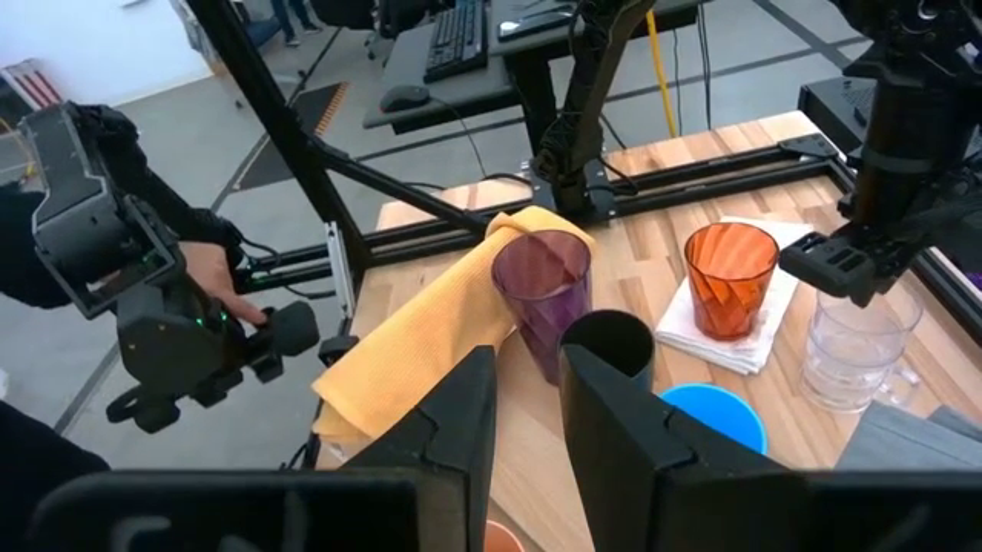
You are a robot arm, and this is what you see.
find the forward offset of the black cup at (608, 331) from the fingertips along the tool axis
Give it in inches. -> 11.5 inches
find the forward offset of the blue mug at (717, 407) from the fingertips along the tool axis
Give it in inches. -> 9.5 inches
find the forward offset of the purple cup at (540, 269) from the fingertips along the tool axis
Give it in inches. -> 15.6 inches
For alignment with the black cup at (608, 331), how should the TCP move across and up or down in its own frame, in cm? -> right: 9.5 centimeters and down: 13.9 centimeters
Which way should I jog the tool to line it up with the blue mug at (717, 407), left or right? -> right
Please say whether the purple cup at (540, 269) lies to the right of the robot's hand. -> yes
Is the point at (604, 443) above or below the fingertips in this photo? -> below
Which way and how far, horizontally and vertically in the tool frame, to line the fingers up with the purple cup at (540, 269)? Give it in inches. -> right: 1.8 inches and down: 4.6 inches
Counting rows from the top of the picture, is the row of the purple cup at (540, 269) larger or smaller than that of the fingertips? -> smaller
